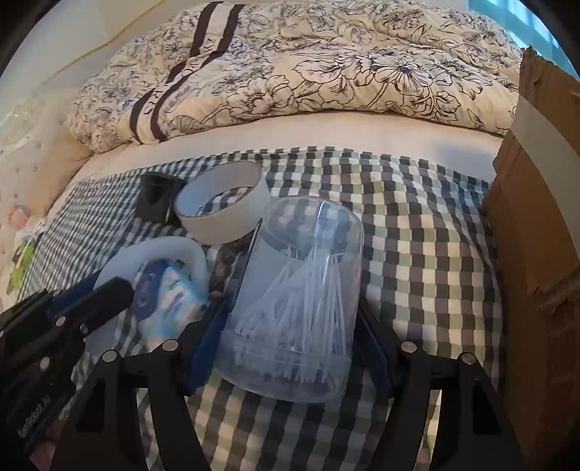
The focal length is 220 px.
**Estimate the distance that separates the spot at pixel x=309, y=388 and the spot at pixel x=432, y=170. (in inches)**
7.7 in.

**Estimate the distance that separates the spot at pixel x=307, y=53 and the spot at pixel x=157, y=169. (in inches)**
11.8 in.

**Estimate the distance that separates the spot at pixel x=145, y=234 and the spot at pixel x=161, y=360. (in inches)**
7.6 in.

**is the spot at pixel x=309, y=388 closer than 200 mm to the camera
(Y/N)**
Y.

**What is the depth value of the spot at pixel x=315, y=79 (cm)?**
24.3 cm.

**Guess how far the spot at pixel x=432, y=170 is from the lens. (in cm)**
16.5 cm.

